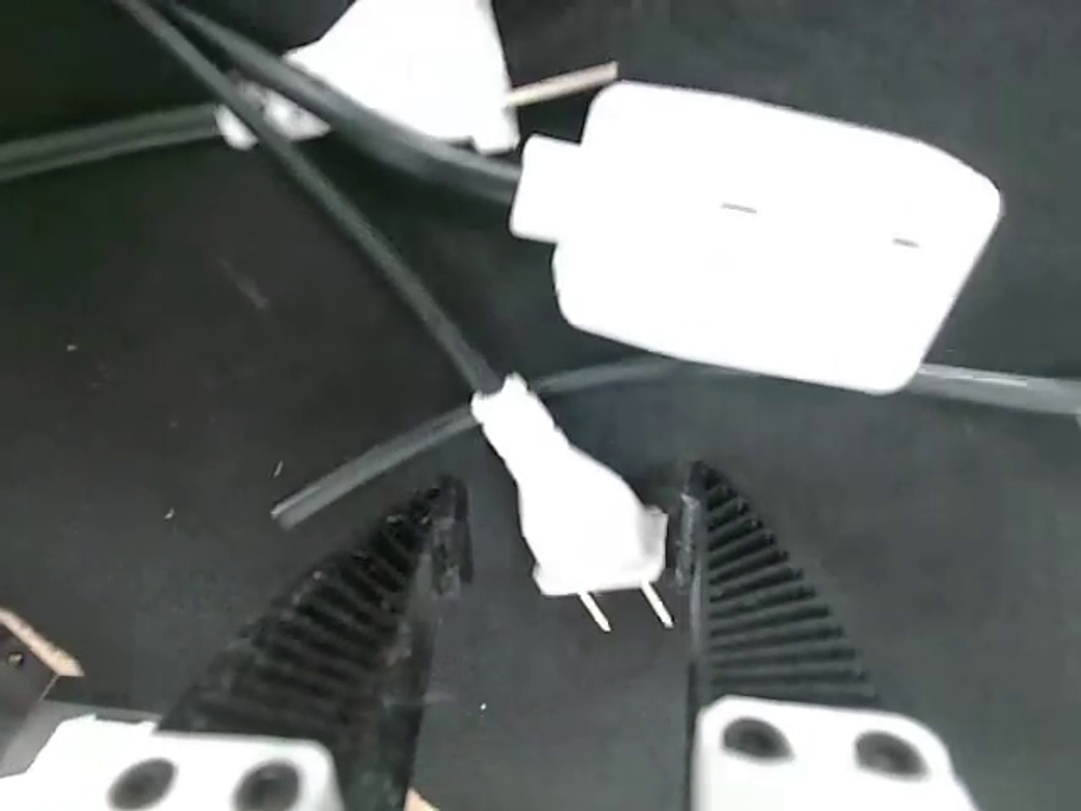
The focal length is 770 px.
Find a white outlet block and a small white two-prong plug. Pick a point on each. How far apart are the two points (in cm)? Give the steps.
White outlet block: at (760, 237), depth ≈ 9.6 cm
Small white two-prong plug: at (583, 524), depth ≈ 13.0 cm
Offset in the image plane ≈ 4.6 cm
Depth offset = 13.0 - 9.6 = 3.4 cm
Distance = √(offset in the image plane² + depth offset²) = √(4.6² + 3.4²) = 5.7 cm
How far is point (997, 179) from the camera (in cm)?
11.2
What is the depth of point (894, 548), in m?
0.14
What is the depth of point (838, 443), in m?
0.13
